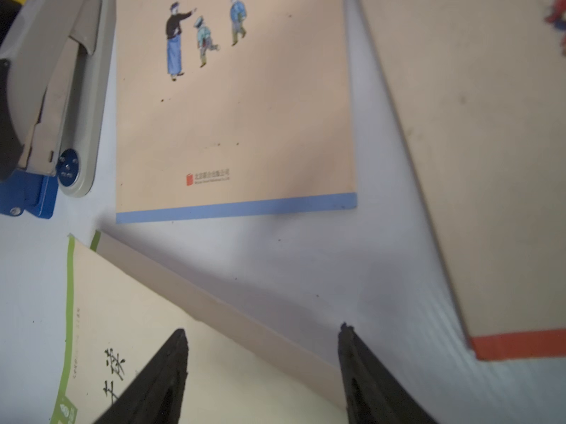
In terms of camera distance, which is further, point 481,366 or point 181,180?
point 181,180

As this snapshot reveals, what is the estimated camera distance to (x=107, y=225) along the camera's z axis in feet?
0.543

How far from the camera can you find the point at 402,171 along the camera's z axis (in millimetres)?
103

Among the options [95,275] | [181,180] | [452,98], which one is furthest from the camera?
[95,275]

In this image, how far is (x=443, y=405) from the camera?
0.100 m

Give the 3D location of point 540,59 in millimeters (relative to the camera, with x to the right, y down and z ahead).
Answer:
(86, -48, 88)

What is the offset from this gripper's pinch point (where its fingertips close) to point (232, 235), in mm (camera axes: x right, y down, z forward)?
(-19, -37, 34)

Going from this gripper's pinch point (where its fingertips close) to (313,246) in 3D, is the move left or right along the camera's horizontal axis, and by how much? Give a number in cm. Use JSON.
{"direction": "right", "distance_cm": 2.3}

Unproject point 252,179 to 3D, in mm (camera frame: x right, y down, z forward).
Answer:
(-17, -16, 126)

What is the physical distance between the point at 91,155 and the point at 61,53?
0.215 feet

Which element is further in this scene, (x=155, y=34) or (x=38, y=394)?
(x=38, y=394)

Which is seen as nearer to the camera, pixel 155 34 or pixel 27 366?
pixel 155 34

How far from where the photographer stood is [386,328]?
10.6 cm

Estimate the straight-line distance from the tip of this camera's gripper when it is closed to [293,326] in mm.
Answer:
27

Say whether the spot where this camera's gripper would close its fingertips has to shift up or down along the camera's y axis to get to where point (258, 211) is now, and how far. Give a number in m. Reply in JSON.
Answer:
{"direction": "up", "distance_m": 0.049}

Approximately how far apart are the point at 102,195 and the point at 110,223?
2.2cm

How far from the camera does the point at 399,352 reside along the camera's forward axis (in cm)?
10.5

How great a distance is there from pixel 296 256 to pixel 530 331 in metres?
0.085

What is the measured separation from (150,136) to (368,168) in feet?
0.443

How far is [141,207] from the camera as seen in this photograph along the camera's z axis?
0.153 meters

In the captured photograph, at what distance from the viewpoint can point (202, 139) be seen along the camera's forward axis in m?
0.136

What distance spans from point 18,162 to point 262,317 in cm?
18.6

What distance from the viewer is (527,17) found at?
0.290ft

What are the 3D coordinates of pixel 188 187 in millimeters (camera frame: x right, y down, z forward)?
(-58, -14, 140)

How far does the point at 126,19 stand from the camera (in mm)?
155

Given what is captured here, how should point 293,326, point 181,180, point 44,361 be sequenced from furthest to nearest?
point 44,361 → point 181,180 → point 293,326

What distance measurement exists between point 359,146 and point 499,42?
5.4cm
